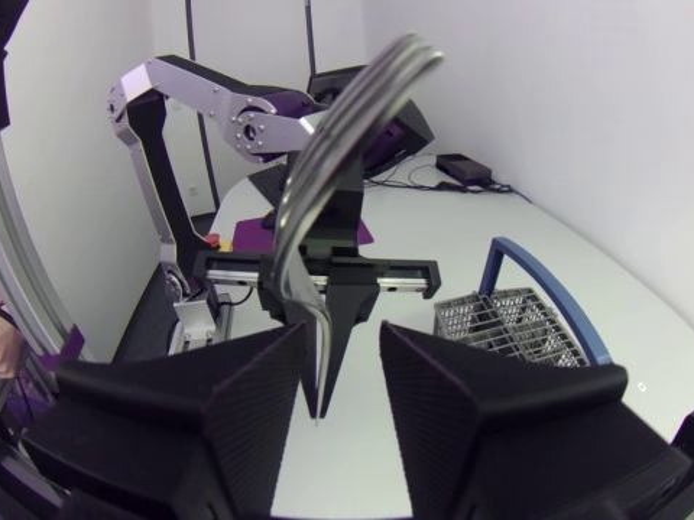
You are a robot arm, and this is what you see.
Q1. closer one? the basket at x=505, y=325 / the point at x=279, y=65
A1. The basket at x=505, y=325

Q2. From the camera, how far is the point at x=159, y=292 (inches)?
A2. ~74.0 inches

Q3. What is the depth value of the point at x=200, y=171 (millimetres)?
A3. ~2702 millimetres

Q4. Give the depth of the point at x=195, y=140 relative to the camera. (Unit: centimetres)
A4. ~255.2 centimetres

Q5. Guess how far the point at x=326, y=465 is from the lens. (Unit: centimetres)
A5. ~33.5 centimetres

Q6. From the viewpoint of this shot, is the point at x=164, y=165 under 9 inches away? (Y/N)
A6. N

